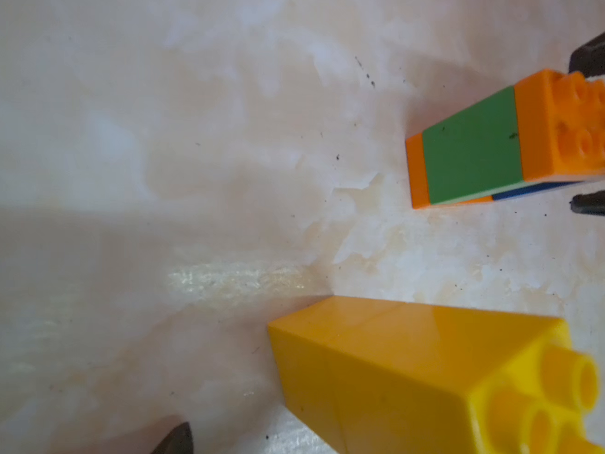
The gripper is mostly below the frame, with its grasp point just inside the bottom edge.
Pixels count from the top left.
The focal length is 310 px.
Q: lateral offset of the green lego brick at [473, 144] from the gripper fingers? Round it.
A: Right by 7 centimetres.
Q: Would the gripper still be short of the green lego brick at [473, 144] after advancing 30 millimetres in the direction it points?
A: Yes.
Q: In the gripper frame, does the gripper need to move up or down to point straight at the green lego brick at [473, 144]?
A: Up.
